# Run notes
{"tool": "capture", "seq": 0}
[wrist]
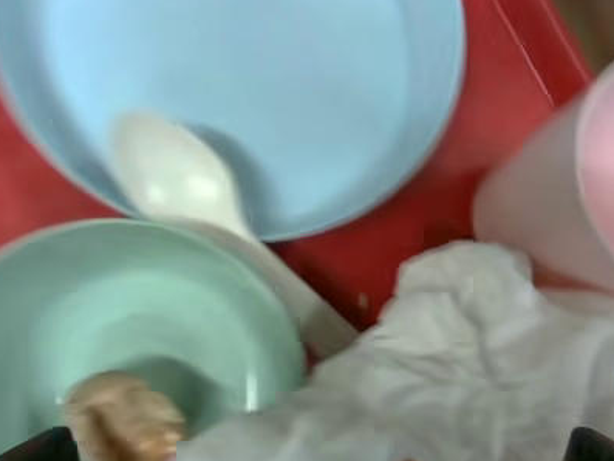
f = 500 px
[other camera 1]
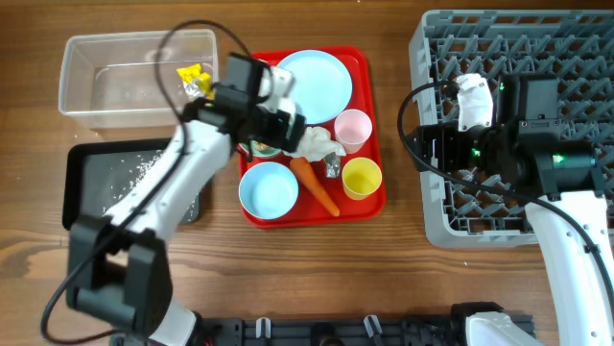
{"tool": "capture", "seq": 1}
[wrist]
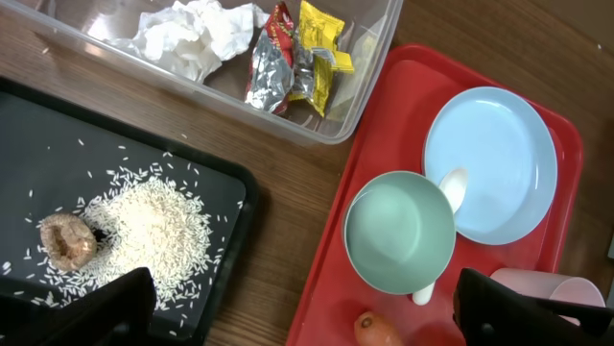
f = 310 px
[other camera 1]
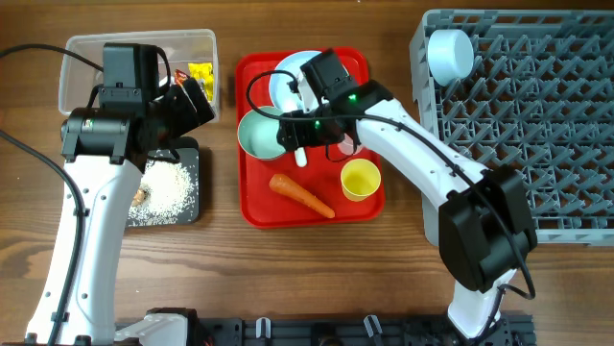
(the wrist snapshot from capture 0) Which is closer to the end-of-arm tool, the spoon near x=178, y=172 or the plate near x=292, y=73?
Of the spoon near x=178, y=172 and the plate near x=292, y=73, the manipulator's fingertips sit nearer to the spoon.

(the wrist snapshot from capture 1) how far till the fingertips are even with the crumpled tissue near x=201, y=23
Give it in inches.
Moving straight along its axis, the tool tip reaches the level of the crumpled tissue near x=201, y=23 after 8.9 in.

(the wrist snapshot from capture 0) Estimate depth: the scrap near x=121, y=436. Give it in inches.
The distance from the camera to the scrap near x=121, y=436 comes out to 6.8 in.

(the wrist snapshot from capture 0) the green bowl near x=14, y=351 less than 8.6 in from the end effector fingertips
yes

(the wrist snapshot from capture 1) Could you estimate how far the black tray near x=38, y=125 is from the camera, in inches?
The camera sees the black tray near x=38, y=125 at a depth of 11.1 in.

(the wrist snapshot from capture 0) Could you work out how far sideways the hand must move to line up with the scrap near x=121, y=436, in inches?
The side offset from the fingertips to the scrap near x=121, y=436 works out to 2.8 in left.

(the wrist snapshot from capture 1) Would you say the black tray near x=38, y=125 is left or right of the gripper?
The side of the gripper that the black tray near x=38, y=125 is on is the left.

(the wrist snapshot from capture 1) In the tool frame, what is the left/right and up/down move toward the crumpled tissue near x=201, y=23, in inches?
To aim the arm at the crumpled tissue near x=201, y=23, jog it 3.6 in left and 2.8 in up.

